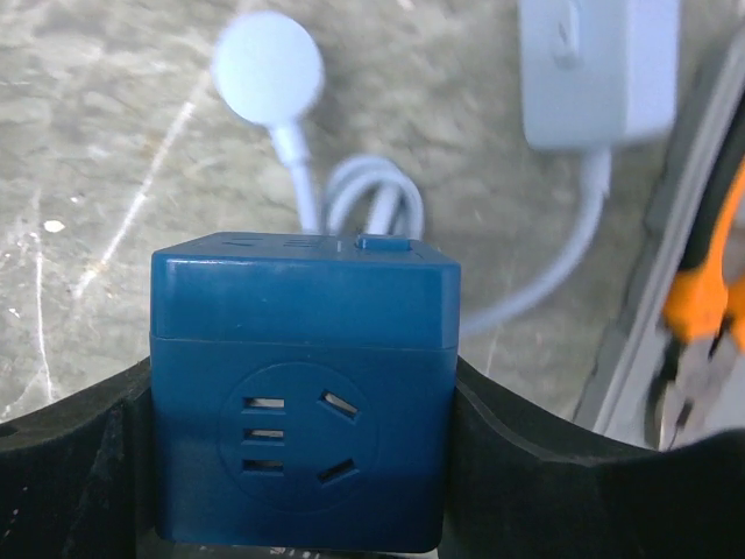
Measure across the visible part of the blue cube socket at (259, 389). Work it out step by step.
True size ≈ 5.6 cm
Edges: (152, 387), (452, 395)
Size in pixels = √((452 − 152)² + (395 − 387)²) = 300 px
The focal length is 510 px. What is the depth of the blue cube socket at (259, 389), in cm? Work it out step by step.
Depth = focal length × true size ÷ size in pixels = 510 × 5.6 ÷ 300 = 9.5 cm
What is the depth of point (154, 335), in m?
0.094
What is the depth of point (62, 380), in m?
0.237
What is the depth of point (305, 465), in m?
0.096
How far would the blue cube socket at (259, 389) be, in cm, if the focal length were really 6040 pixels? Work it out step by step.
Depth = focal length × true size ÷ size in pixels = 6040 × 5.6 ÷ 300 = 112.7 cm
